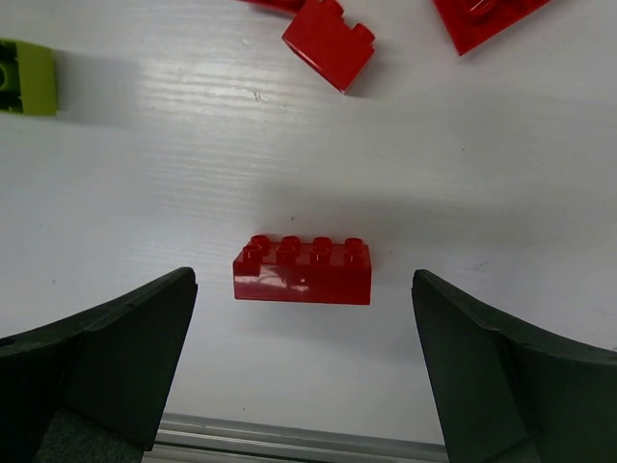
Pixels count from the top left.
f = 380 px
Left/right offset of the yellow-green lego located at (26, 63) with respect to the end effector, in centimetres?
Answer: That's 12.5 cm to the left.
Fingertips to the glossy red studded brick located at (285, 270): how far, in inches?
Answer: 1.0 in in a straight line.
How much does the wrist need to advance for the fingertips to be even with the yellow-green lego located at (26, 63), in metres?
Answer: It's 0.082 m.
